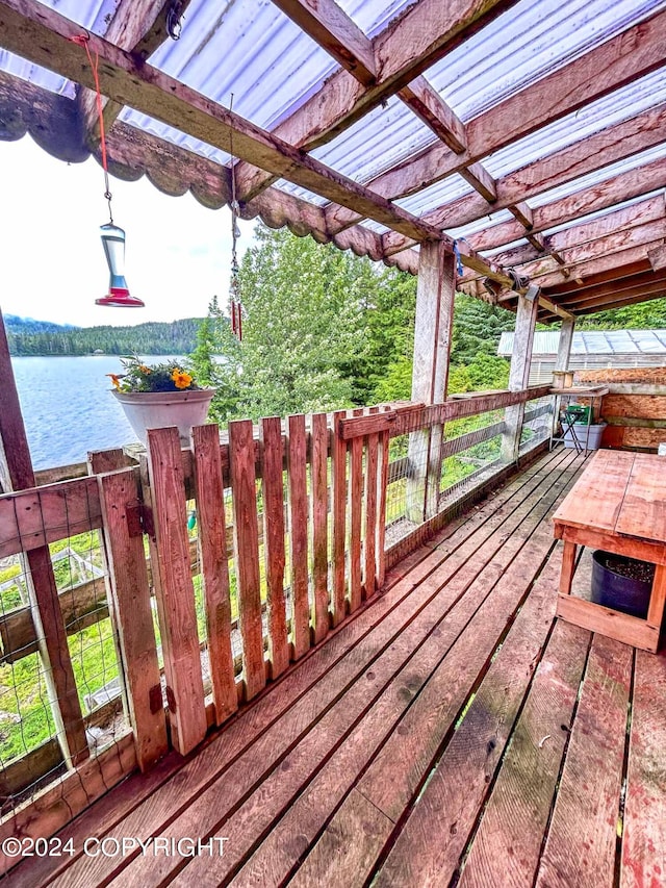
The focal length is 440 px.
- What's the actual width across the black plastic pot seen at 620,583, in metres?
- 0.34 m.
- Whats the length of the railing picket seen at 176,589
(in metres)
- 1.02 m.
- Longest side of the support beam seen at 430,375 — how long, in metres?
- 1.91 m.
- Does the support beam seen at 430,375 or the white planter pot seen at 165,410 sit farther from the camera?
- The support beam.
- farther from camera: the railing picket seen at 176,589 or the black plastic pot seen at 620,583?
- The black plastic pot.
